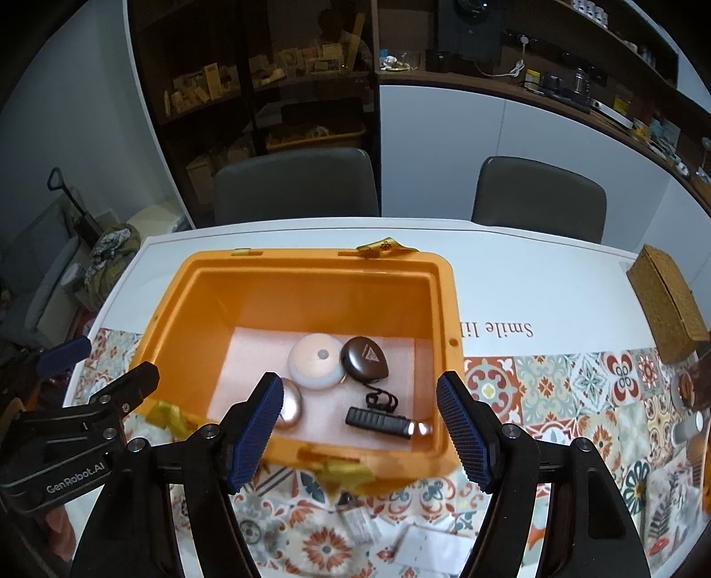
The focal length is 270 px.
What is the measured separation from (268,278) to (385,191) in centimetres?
70.8

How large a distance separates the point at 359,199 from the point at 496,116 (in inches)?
22.08

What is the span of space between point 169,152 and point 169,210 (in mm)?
480

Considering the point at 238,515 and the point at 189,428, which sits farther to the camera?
the point at 238,515

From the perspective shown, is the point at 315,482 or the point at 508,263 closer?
the point at 315,482

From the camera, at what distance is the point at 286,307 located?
31.8cm

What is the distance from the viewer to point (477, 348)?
34.9 centimetres

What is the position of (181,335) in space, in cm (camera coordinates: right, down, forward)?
(-19.6, 3.2, 25.5)

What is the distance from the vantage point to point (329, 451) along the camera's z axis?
0.508 feet

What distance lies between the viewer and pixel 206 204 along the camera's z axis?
1063 mm

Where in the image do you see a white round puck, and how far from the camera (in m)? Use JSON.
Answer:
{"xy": [317, 358], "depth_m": 0.302}

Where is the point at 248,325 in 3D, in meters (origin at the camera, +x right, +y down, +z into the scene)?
(-0.156, 0.026, 0.362)

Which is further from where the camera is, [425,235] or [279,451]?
[425,235]

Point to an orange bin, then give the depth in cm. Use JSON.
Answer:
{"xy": [311, 258], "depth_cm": 26.0}

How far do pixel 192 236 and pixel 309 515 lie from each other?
0.612 metres

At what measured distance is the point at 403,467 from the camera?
14.5 centimetres

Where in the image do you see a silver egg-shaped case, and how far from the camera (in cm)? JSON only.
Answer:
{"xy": [291, 405], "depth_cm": 27.9}

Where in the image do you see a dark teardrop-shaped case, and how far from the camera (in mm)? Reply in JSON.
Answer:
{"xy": [365, 359], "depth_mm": 294}

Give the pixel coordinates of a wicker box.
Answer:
[671,303]

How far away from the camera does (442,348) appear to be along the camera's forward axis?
203mm

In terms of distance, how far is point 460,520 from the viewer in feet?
0.718

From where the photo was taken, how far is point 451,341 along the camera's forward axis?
19.9cm
